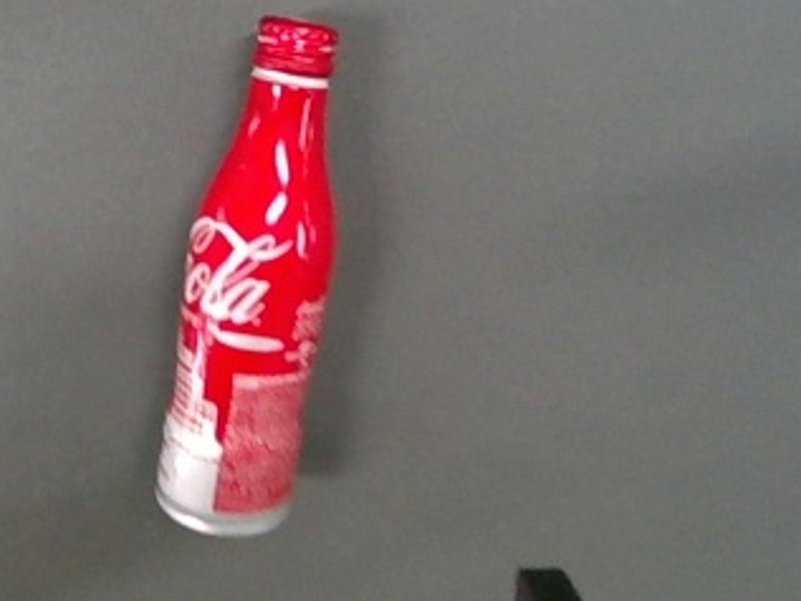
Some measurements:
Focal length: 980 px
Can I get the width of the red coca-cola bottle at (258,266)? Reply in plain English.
5.0cm, roughly.
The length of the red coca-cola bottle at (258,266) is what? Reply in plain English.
Probably 18.4cm.
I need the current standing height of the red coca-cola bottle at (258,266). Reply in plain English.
I'd say 5.4cm.
